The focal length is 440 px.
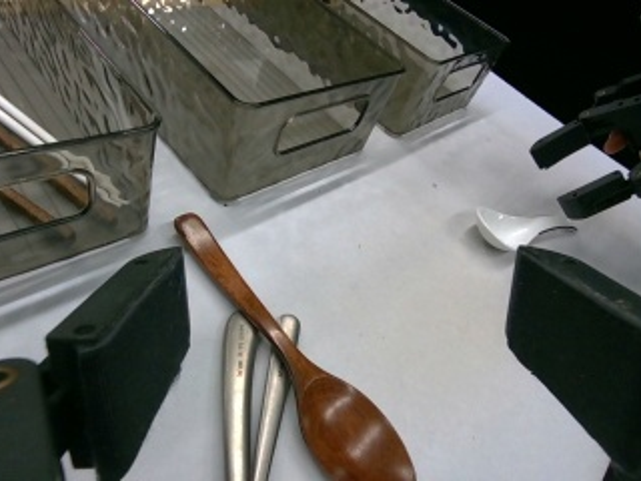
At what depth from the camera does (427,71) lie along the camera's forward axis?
1.152ft

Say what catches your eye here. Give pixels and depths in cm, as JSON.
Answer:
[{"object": "brown wooden spoon", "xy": [291, 361], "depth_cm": 21.4}, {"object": "white spoon", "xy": [509, 227], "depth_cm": 35.8}]

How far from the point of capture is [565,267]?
0.086 m

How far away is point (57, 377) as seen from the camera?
6.4 cm

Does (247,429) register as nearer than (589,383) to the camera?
No

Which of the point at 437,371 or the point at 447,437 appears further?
the point at 437,371

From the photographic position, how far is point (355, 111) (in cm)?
32.8

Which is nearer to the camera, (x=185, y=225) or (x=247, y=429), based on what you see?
(x=247, y=429)

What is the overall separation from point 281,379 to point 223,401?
0.100 feet

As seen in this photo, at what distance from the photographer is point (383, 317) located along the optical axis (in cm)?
26.5

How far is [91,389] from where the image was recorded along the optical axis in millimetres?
63

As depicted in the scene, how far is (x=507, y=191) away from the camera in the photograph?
1.322ft

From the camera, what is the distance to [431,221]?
1.112ft

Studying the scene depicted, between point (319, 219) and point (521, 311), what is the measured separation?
0.214 metres

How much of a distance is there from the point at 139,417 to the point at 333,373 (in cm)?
16.5

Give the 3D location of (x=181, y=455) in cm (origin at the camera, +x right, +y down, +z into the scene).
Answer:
(-5.9, 9.2, 18.3)

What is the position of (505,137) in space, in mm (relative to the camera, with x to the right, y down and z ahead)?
(200, -112, 472)

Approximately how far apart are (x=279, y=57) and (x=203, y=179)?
0.598ft
